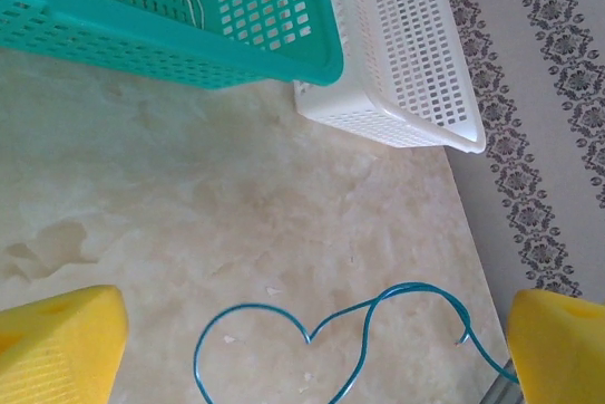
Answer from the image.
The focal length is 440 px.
**Is the teal basket near (111, 18) within a radius of 0.07 m around the gripper fingertips? True or false?**
false

